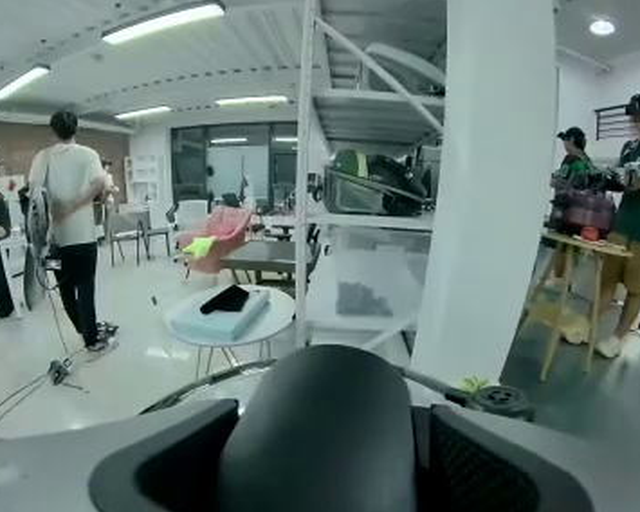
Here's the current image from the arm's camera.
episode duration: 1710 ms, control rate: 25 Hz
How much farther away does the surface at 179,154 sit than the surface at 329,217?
420 cm
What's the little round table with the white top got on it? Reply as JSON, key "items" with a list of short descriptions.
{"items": ["light blue flat box-like object", "black flat object"]}
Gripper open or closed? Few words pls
Can't tell, jaws aren't clearly visible
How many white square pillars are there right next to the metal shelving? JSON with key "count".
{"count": 1}
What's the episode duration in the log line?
The episode duration is 1710 ms.
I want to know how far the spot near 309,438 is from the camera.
8 cm
